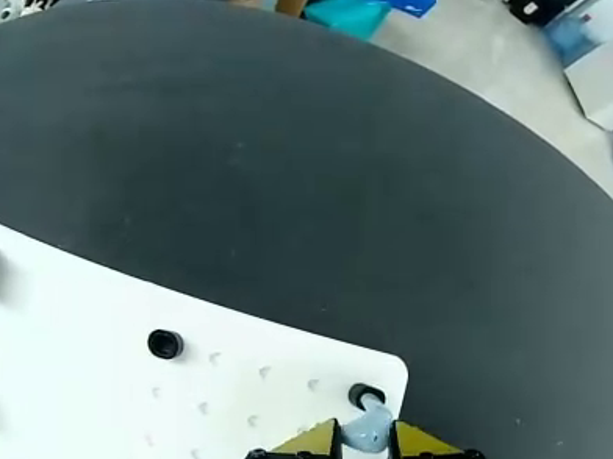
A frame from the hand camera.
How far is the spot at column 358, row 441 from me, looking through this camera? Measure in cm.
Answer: roughly 7.9 centimeters
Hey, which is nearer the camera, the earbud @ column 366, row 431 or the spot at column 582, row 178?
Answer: the earbud @ column 366, row 431
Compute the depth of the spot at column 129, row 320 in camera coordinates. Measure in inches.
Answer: roughly 4.5 inches
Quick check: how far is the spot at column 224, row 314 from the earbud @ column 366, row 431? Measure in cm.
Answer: roughly 6.8 centimeters
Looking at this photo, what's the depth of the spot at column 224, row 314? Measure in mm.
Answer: roughly 121 millimeters
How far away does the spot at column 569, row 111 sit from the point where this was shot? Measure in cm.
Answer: roughly 156.5 centimeters
